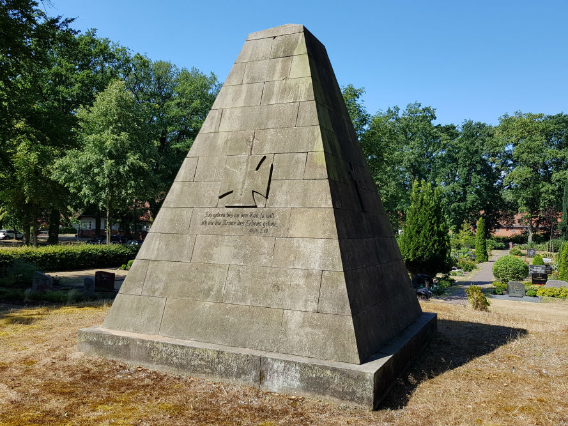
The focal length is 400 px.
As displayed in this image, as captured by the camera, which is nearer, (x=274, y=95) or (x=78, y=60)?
(x=274, y=95)

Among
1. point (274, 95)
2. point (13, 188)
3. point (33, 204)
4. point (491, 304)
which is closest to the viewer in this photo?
point (274, 95)

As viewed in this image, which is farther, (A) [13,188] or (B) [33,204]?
(B) [33,204]

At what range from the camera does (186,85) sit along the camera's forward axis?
37976mm

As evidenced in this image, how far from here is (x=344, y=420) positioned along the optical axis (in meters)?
4.77

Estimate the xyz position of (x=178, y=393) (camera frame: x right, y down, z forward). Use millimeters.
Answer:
(-1433, 2460, 5403)

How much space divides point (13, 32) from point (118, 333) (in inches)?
496

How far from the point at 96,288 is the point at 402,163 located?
4666 cm

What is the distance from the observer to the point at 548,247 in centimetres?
4799

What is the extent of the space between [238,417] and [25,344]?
524 cm

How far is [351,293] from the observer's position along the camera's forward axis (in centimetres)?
580

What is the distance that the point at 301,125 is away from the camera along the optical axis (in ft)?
22.8

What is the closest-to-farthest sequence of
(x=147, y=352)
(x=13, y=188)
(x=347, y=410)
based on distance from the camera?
1. (x=347, y=410)
2. (x=147, y=352)
3. (x=13, y=188)

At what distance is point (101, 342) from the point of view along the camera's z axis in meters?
6.62

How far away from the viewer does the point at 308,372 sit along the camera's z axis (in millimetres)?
5289

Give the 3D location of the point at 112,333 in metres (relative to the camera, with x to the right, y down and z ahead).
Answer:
(-2.85, 2.01, 6.63)

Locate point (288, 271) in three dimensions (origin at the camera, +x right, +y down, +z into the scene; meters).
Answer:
(0.07, 0.90, 6.14)

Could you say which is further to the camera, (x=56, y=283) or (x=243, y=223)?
(x=56, y=283)

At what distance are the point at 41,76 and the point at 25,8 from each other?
17.0ft

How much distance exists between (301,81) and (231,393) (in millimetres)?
5324

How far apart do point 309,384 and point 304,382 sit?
0.07 meters

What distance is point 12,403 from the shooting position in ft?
16.3

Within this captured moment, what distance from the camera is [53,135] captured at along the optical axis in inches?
671
